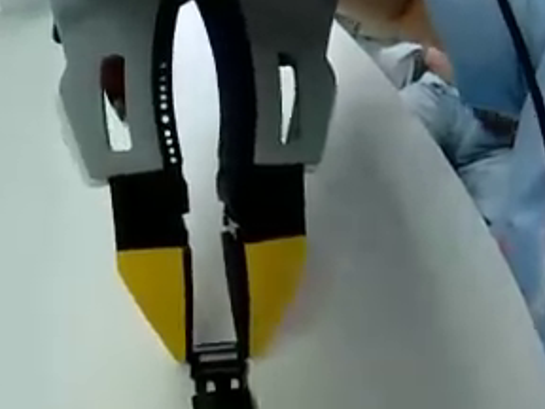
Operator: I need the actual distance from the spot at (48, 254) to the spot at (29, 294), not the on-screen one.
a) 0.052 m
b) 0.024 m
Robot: b)
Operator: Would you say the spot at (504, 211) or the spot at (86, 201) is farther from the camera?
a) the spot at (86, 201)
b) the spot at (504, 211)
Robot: b)
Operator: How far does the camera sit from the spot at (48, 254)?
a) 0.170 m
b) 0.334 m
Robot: a)
